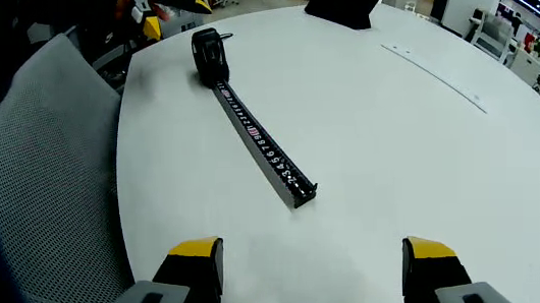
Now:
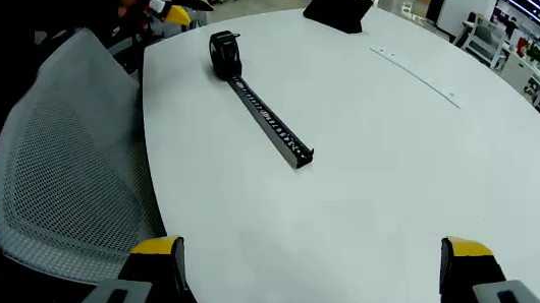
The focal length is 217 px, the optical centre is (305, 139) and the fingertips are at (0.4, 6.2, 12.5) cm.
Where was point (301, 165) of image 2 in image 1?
[300, 204]
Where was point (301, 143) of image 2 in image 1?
[299, 174]
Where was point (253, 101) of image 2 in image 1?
[239, 113]
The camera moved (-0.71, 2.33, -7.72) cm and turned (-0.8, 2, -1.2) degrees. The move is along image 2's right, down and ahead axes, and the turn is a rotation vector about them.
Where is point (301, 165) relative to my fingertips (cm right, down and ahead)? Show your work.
In image 1: (300, 204)
Lens distortion: small
Without the rotation = (300, 204) rotated by (0.8, -2, 1.2) degrees = (291, 201)
Disparity in y = 201 − 165 = 36 px
Pixels from centre = 201 − 139 = 62 px
Depth = (focal length × move down − pixels from centre × move ahead) / disparity = (217 × 2.33 − 62 × (-7.72)) / 36 = (505.61 − (-478.64)) / 36 = 984.25 / 36 = 27.3 cm
Right of the camera = (x − centre x) × depth / focal length = (301 − 305) × 27.3 / 217 = -0.5 cm
Down from the camera = (y − centre y) × depth / focal length = (165 − 139) × 27.3 / 217 = 3.3 cm
From the fingertips = (right, down, depth) − fingertips = (-0.5, 3.3, 27.3) − (0.4, 6.2, 12.5) = (-0.9, -2.9, 14.8) cm
If I closed now, would that point be between the fingertips? no
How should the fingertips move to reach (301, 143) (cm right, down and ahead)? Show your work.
In image 1: (299, 174)
Lens distortion: small
Without the rotation = (299, 174) rotated by (0.8, -2, 1.2) degrees = (291, 171)
Disparity in y = 171 − 143 = 28 px
Pixels from centre = 171 − 139 = 32 px
Depth = (focal length × move down − pixels from centre × move ahead) / disparity = (217 × 2.33 − 32 × (-7.72)) / 28 = (505.61 − (-247.04)) / 28 = 752.65 / 28 = 26.9 cm
Right of the camera = (x − centre x) × depth / focal length = (301 − 305) × 26.9 / 217 = -0.5 cm
Down from the camera = (y − centre y) × depth / focal length = (143 − 139) × 26.9 / 217 = 0.5 cm
From the fingertips = (right, down, depth) − fingertips = (-0.5, 0.5, 26.9) − (0.4, 6.2, 12.5) = (-0.9, -5.7, 14.4) cm
If I closed now, would that point be between the fingertips? no
